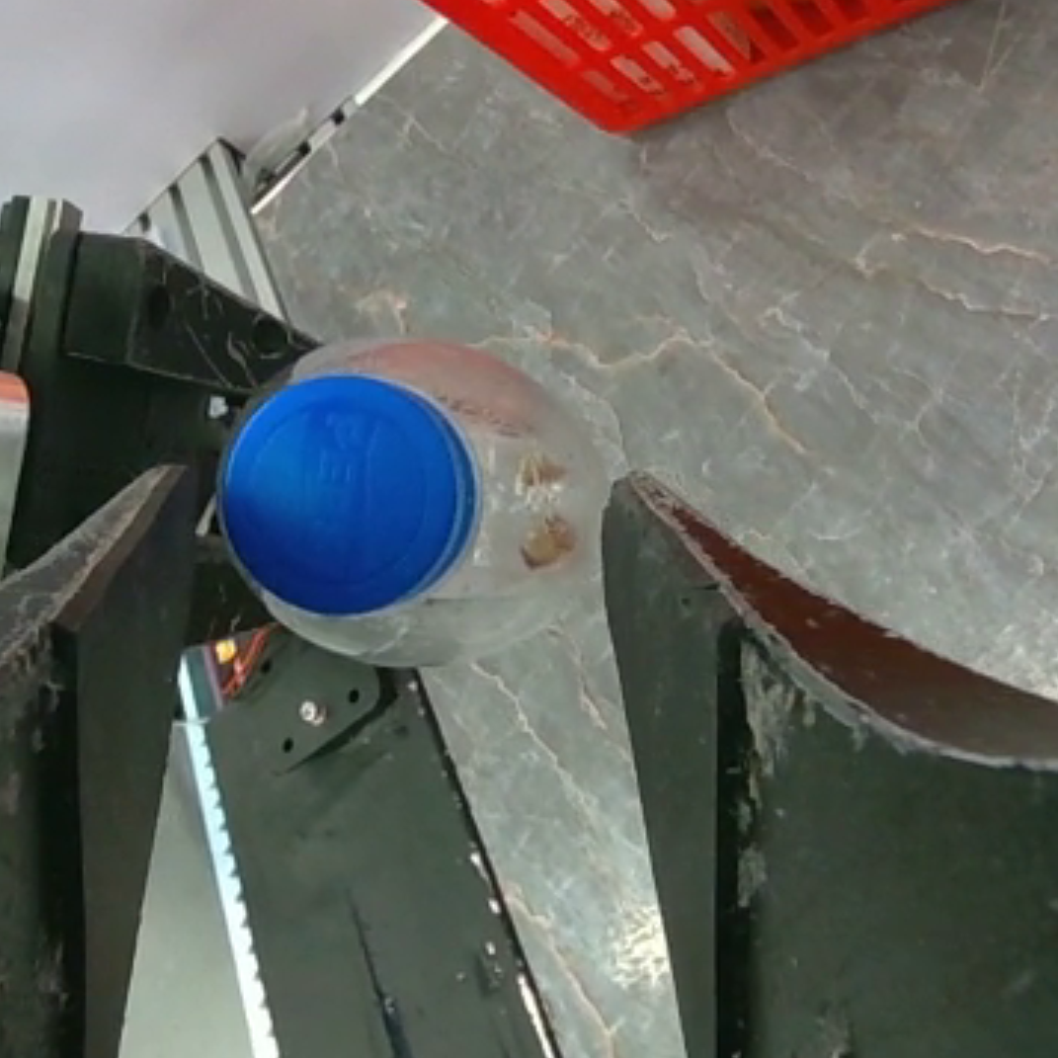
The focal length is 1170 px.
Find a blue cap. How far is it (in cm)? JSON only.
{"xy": [348, 475], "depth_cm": 14.0}
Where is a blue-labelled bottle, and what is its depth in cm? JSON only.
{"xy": [413, 496], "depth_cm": 14.0}
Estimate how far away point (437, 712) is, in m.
0.475
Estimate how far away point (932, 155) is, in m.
0.438
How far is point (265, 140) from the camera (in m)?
0.755
